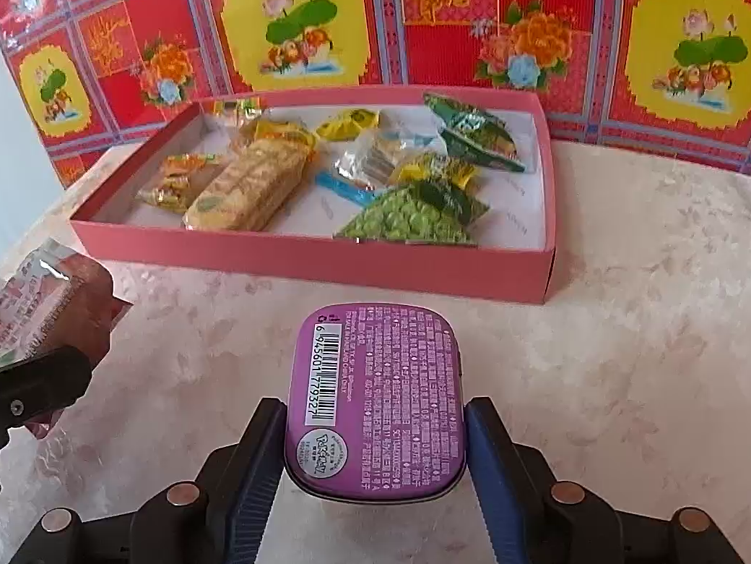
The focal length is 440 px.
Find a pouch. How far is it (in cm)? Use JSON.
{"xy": [39, 314], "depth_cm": 12.8}
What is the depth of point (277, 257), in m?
0.205
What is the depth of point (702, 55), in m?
0.211
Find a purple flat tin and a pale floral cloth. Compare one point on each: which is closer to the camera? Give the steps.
Purple flat tin: pixel (375, 395), depth ≈ 11.4 cm
Pale floral cloth: pixel (666, 351), depth ≈ 16.3 cm
Compare the depths: 11.4 < 16.3
Closer to the camera: purple flat tin
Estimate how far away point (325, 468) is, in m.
0.102
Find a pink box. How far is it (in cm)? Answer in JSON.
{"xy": [320, 263], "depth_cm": 20.1}
